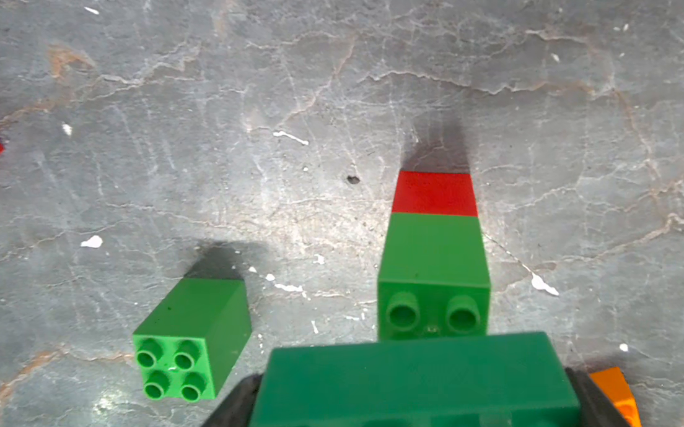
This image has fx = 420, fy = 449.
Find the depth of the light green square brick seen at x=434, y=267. about 12.5 cm
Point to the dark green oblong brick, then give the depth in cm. x=412, y=382, 8.6 cm
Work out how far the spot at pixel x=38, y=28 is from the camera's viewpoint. about 19.1 cm
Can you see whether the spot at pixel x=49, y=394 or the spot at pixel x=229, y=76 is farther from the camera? the spot at pixel x=49, y=394
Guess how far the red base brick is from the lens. about 16.2 cm
